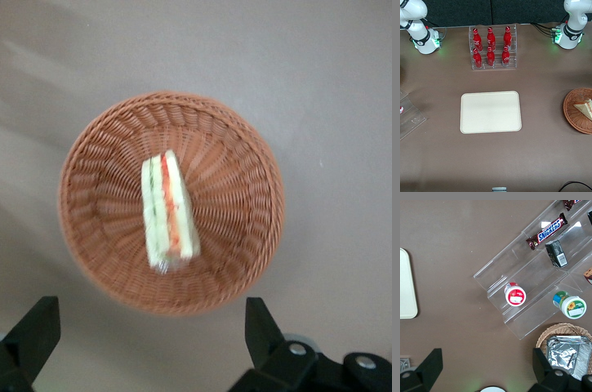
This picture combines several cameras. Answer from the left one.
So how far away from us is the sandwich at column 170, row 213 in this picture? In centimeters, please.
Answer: 36.2cm
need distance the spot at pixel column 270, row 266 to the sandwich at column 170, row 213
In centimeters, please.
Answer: 19.0cm
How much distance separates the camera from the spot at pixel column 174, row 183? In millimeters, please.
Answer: 381mm
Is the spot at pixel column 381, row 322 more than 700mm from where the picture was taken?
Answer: no
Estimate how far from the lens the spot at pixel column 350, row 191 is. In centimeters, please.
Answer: 43.9cm
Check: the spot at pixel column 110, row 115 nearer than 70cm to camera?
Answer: yes
